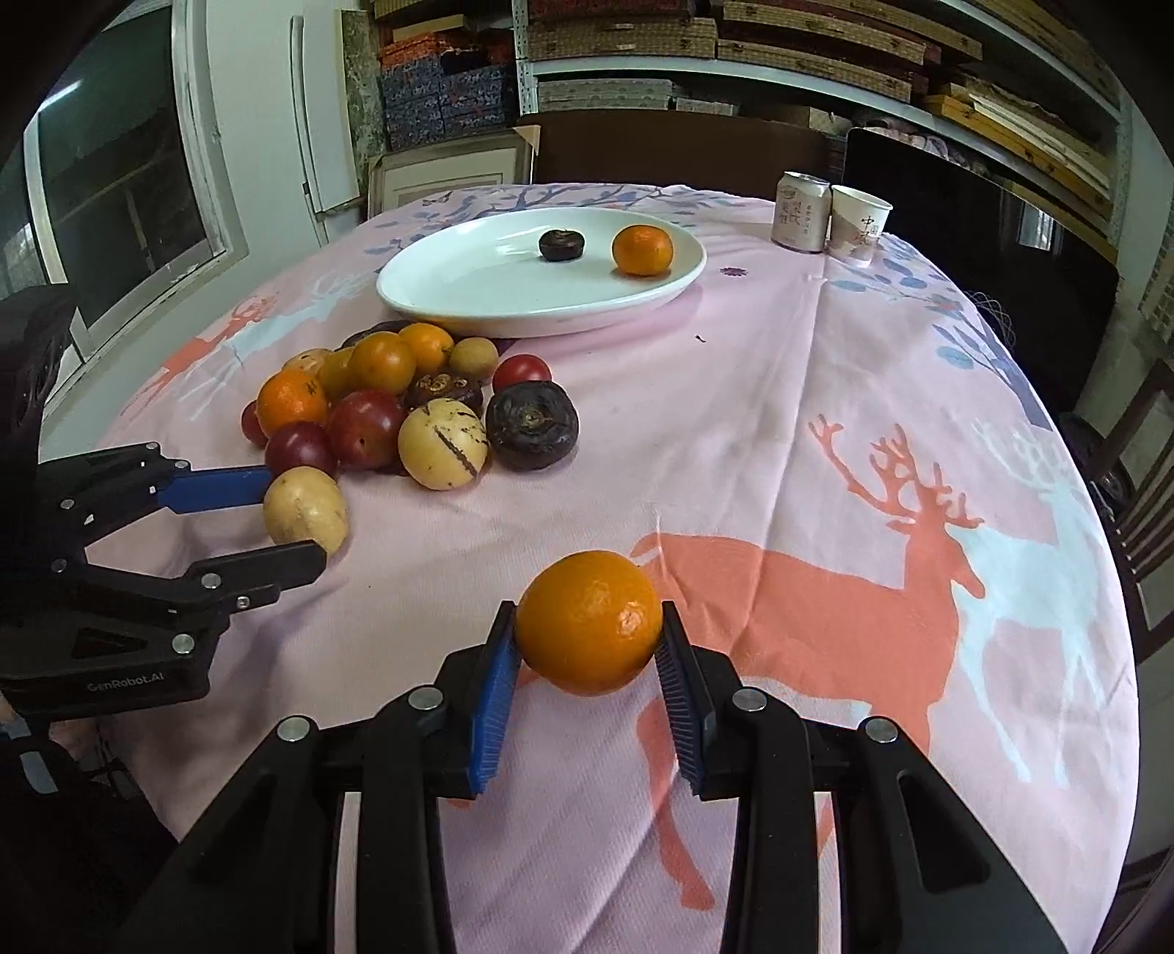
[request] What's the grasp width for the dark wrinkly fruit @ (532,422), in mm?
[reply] 40
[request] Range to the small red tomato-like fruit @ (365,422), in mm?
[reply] 185
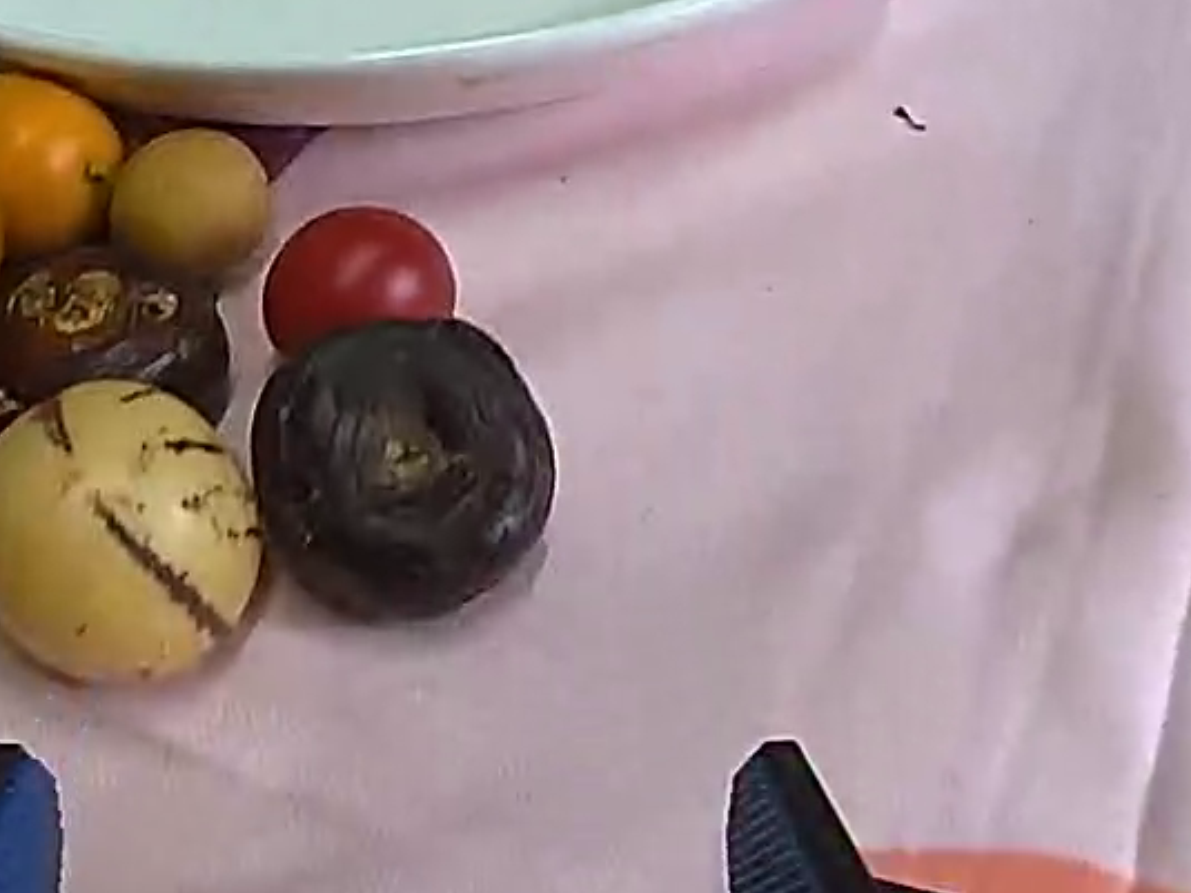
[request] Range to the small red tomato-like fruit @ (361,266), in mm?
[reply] 208
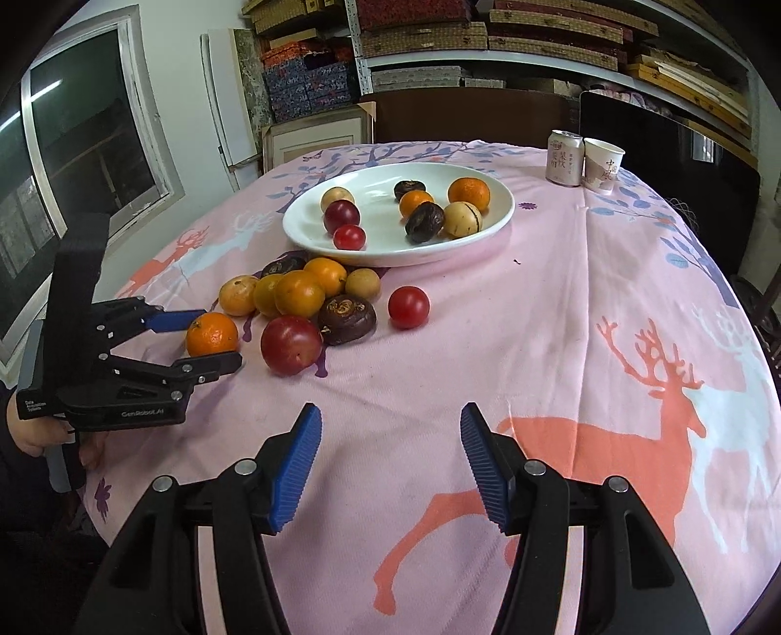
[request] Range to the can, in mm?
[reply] 346
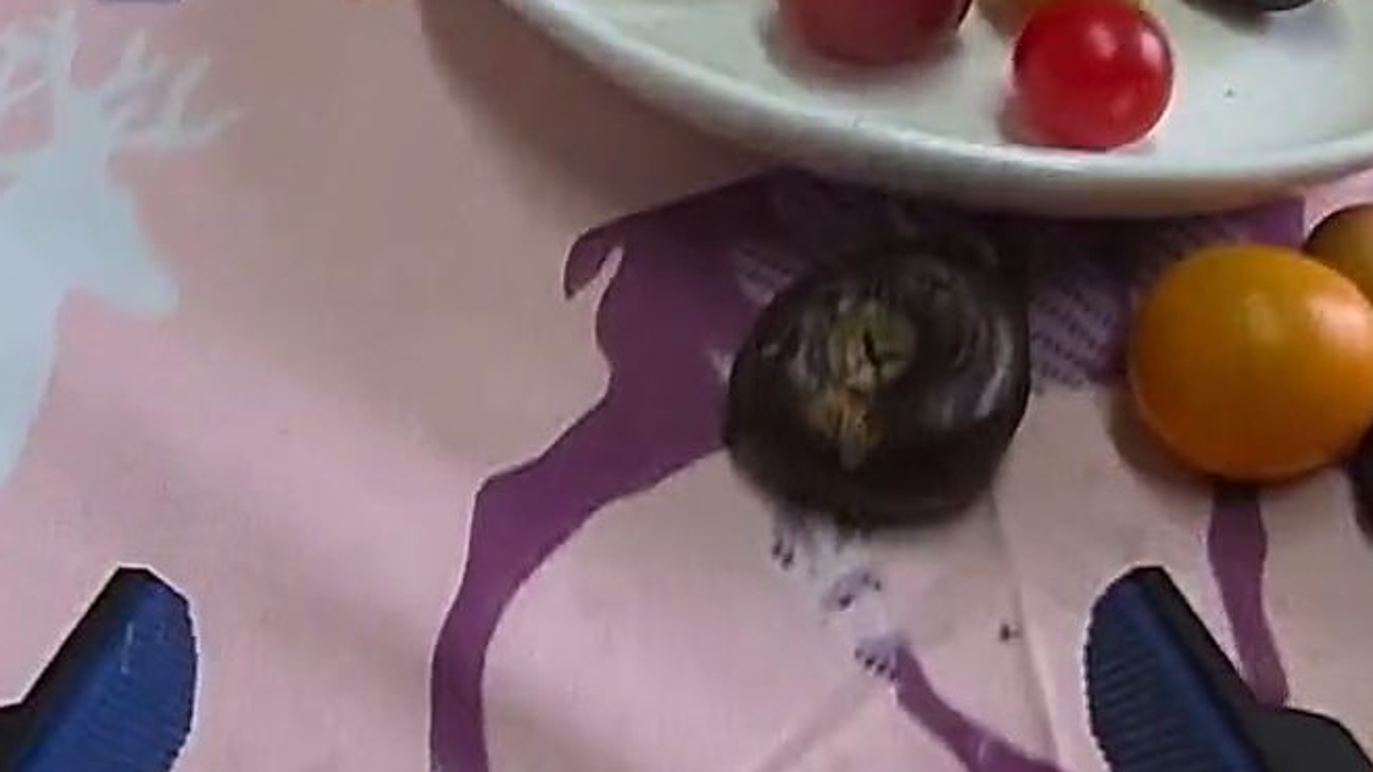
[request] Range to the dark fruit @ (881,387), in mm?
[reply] 180
